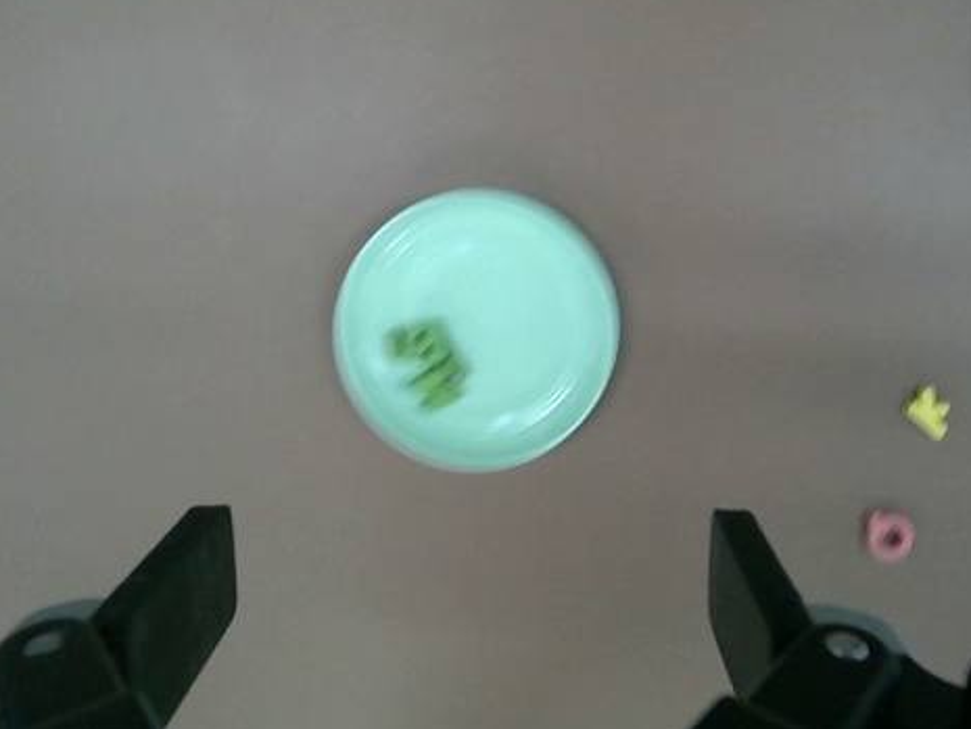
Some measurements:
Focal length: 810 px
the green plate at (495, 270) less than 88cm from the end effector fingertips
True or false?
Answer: True.
